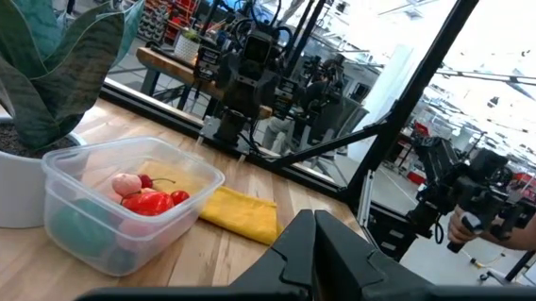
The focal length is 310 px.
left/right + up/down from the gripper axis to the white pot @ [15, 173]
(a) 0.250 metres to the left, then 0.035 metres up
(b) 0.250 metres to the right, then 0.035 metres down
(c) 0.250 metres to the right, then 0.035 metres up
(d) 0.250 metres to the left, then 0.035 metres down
d
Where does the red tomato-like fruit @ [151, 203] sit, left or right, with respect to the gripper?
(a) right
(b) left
b
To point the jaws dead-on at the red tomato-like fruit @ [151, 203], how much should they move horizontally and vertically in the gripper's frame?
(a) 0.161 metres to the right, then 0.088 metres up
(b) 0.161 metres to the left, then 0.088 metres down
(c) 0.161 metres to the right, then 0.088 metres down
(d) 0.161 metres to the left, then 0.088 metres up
b
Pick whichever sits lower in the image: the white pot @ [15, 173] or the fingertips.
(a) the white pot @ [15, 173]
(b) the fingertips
b
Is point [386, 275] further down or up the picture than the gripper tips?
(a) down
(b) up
a
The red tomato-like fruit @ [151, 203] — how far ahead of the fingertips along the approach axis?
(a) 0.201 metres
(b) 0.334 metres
a
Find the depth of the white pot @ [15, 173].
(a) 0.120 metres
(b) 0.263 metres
b
